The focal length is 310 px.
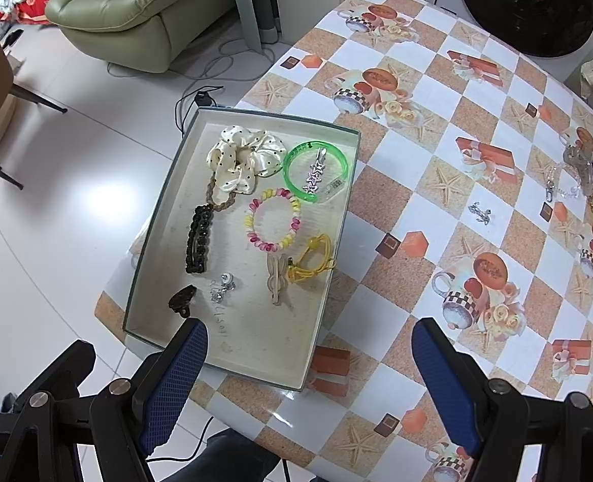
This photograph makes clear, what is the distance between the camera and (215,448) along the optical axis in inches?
16.28

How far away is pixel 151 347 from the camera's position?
0.33m

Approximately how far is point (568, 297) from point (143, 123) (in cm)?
138.6

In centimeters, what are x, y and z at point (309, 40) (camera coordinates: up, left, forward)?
(32.0, -1.9, 42.6)

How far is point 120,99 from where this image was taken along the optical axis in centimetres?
114.1

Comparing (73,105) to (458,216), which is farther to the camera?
(73,105)

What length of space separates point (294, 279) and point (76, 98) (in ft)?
5.33

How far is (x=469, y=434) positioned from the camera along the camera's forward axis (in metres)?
0.06

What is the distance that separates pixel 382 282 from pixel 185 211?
249 mm

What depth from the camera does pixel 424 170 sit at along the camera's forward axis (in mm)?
363

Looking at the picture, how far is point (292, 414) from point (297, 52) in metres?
0.49

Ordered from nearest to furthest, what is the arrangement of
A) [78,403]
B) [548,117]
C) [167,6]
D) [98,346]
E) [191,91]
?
[78,403], [548,117], [167,6], [98,346], [191,91]

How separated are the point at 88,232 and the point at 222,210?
964 millimetres

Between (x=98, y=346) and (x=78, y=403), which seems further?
(x=98, y=346)

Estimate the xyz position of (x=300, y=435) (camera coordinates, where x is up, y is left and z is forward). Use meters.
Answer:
(-0.216, -0.002, 0.299)

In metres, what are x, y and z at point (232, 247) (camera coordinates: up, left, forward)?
(-0.007, 0.073, 0.352)

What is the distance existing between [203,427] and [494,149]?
1015 mm

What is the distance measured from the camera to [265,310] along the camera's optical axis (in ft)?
1.10

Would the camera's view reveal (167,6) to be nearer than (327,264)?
No

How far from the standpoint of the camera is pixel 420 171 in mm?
363

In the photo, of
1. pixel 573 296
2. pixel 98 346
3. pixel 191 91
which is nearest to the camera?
pixel 573 296

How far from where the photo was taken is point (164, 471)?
804 mm

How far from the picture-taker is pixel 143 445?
0.06 m
